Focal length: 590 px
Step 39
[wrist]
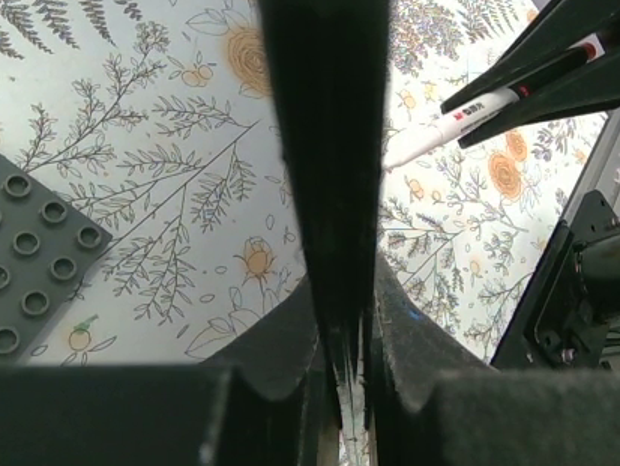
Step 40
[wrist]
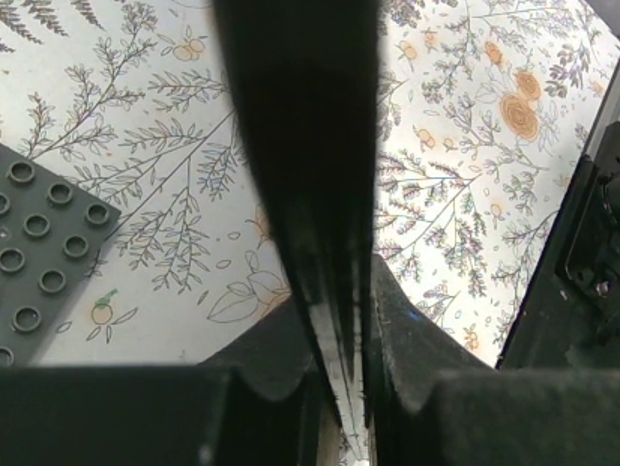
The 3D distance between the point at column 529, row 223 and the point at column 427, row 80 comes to 5 inches.
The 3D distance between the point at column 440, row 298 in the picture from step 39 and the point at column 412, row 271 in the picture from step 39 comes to 1 inch.
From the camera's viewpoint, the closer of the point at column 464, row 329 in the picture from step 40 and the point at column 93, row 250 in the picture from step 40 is the point at column 93, row 250 in the picture from step 40.
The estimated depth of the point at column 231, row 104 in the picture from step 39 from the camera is 12 inches.
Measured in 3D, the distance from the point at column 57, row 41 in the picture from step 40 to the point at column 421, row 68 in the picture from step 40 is 9 inches.
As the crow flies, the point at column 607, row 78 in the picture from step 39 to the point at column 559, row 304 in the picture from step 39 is 10 inches.
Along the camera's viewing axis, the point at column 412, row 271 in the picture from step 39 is 14 inches out.
